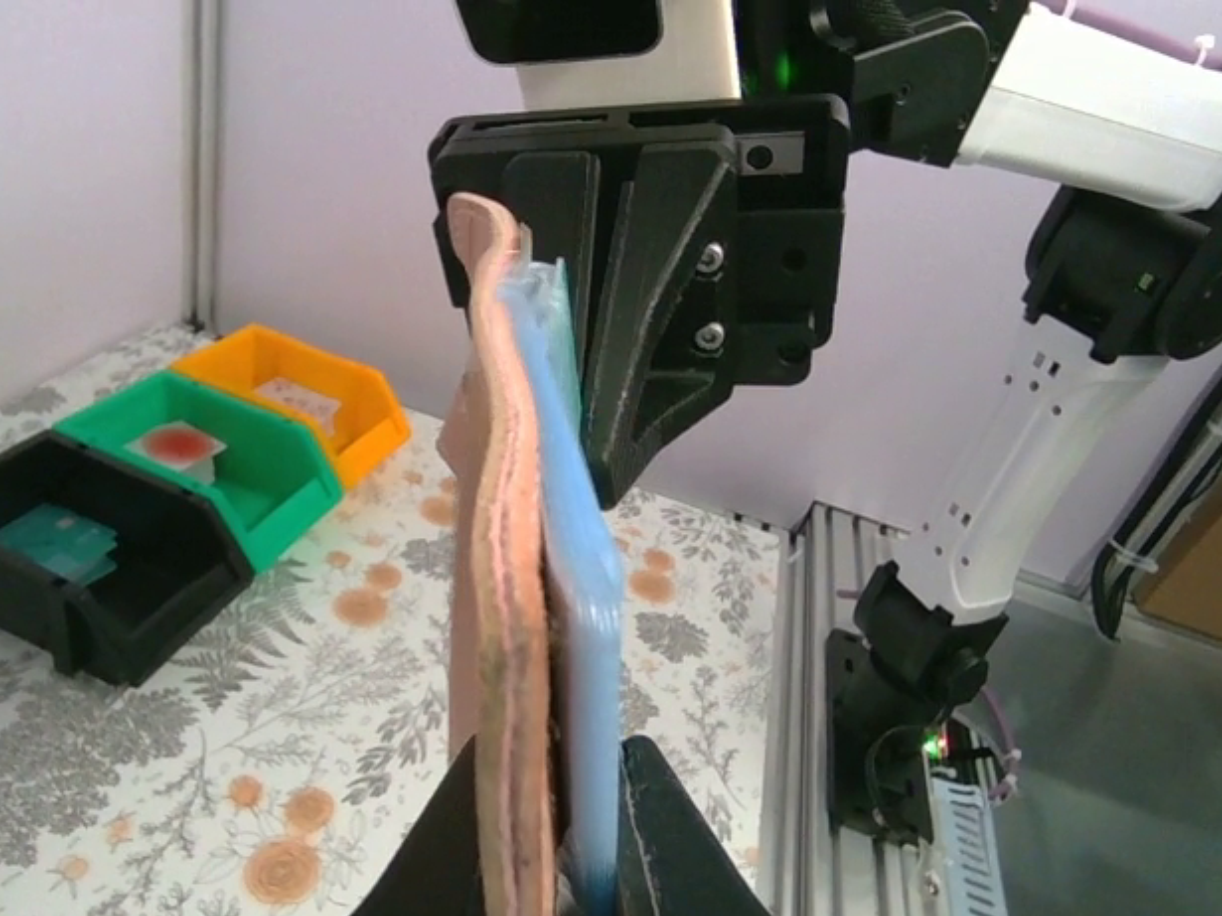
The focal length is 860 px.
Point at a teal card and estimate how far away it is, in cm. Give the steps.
Location: (60, 537)
Edges: (16, 519), (114, 568)
Span in the image = √((114 − 16)² + (568 − 519)²) = 110 px
True span ≈ 7.7 cm
Depth = focal length × true span ÷ span in the image = 860 × 7.7 ÷ 110 = 60.2 cm
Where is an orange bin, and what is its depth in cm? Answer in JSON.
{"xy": [368, 428], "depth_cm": 80.8}
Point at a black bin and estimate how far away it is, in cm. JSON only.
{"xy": [0, 567], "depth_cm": 51.6}
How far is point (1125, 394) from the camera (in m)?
0.47
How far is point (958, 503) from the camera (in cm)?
53.5
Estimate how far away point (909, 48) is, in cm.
26.0
